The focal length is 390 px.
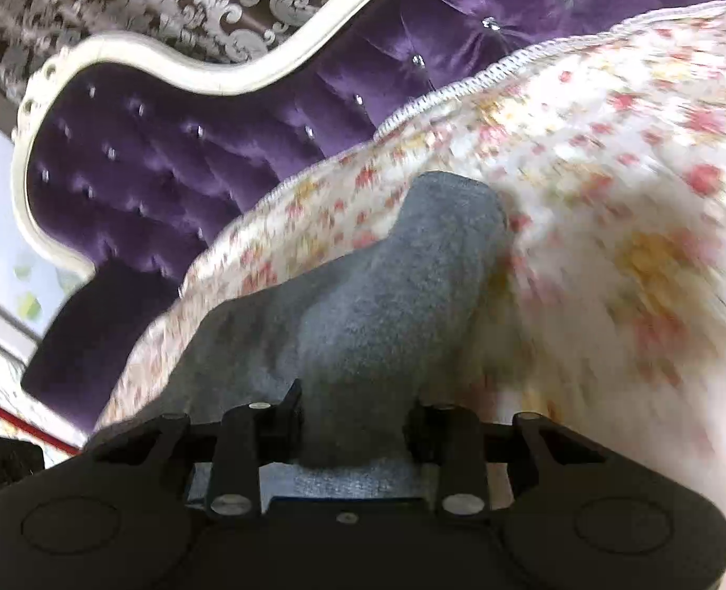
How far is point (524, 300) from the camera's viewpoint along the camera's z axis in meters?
0.176

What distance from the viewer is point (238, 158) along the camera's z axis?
0.560 m

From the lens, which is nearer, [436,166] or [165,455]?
[165,455]

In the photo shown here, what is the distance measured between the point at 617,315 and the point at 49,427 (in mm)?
1099

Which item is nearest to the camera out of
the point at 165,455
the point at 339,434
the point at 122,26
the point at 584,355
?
the point at 165,455

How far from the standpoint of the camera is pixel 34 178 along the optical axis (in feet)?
1.800

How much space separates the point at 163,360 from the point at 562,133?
1.720ft

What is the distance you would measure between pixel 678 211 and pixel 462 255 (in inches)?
4.43

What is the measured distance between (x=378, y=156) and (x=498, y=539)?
0.363 m

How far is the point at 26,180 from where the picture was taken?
54.6 cm

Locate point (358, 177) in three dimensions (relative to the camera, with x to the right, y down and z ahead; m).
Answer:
(-0.004, -0.114, 0.373)

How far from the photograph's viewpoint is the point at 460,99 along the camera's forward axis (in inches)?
13.31

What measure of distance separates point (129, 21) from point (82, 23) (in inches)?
4.06

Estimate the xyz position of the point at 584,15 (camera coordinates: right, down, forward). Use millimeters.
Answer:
(214, -266, 258)

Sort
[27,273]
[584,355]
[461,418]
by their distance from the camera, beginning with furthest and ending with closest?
[27,273], [584,355], [461,418]

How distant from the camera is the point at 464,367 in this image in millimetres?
177

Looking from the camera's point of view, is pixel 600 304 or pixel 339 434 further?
pixel 600 304

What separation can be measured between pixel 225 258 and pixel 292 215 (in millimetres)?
152

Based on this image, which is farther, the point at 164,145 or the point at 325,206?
the point at 164,145

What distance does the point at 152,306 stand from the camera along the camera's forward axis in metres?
0.653

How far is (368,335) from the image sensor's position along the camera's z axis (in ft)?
0.437

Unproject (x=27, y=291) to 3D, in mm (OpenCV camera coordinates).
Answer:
(-778, -11, 669)

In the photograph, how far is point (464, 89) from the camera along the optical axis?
1.124 ft
